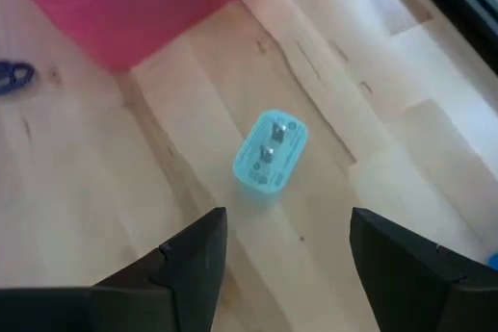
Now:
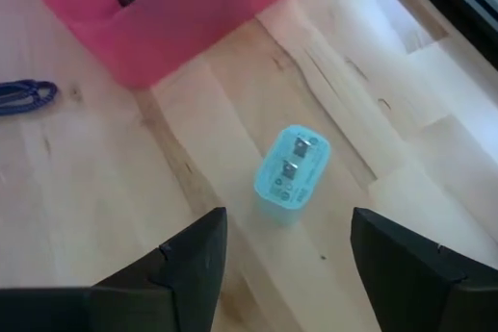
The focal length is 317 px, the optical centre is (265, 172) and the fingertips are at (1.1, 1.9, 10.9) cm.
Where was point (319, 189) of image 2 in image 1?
[296, 172]
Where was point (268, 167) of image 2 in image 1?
[246, 152]
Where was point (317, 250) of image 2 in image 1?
[296, 232]
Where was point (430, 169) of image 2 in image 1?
[408, 153]
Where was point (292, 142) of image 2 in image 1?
[270, 127]
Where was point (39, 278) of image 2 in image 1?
[26, 273]
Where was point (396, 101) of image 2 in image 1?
[377, 84]
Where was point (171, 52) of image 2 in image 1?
[152, 33]
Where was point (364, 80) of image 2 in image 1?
[347, 63]
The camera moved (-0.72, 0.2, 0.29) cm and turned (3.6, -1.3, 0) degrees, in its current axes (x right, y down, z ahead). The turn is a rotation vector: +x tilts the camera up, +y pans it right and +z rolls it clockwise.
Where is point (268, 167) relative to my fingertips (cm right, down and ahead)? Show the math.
Same point in image 1: (246, 152)
Lens distortion: small
Without the rotation = (246, 152) rotated by (-3.6, 1.3, 0) degrees = (253, 172)
Shift in x = 253 − 268 = -15 px
Pixels from centre = 253 − 265 = -12 px
Depth = (focal length × move right − pixels from centre × move ahead) / shift = (317 × (-0.72) − (-12) × 0.29) / (-15) = (-228.24 − (-3.48)) / (-15) = -224.76 / (-15) = 15.0 cm
Right of the camera = (x − centre x) × depth / focal length = (268 − 265) × 15.0 / 317 = 0.1 cm
Down from the camera = (y − centre y) × depth / focal length = (167 − 172) × 15.0 / 317 = -0.2 cm
From the fingertips = (right, down, depth) − fingertips = (0.1, -0.2, 15.0) − (1.1, 1.9, 10.9) = (-1.0, -2.1, 4.1) cm
Would the fingertips close on that exact spot? no
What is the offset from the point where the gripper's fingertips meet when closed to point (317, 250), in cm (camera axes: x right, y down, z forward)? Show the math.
Same point in image 1: (296, 232)
Lens distortion: small
Without the rotation = (296, 232) rotated by (-3.6, 1.3, 0) degrees = (304, 253)
Shift in x = 304 − 317 = -13 px
Pixels from centre = 304 − 265 = 39 px
Depth = (focal length × move right − pixels from centre × move ahead) / shift = (317 × (-0.72) − 39 × 0.29) / (-13) = (-228.24 − 11.31) / (-13) = -239.55 / (-13) = 18.4 cm
Right of the camera = (x − centre x) × depth / focal length = (317 − 265) × 18.4 / 317 = 3.0 cm
Down from the camera = (y − centre y) × depth / focal length = (250 − 172) × 18.4 / 317 = 4.5 cm
From the fingertips = (right, down, depth) − fingertips = (3.0, 4.5, 18.4) − (1.1, 1.9, 10.9) = (1.9, 2.6, 7.5) cm
Would the fingertips close on that exact spot? no
